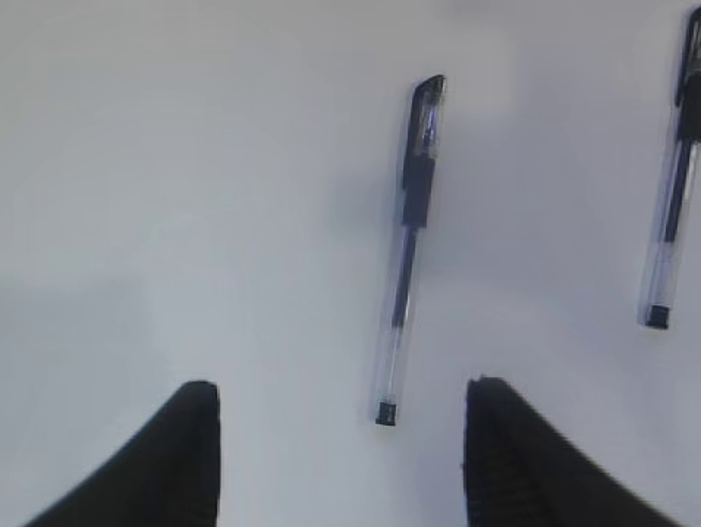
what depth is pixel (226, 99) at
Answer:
0.317 m
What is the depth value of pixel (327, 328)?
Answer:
0.302 m
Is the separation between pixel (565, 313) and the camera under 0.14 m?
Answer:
nope
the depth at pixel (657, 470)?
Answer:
0.299 m
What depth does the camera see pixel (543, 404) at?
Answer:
0.301 m
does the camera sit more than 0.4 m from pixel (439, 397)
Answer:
nope
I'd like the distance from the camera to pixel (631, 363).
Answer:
0.305 m
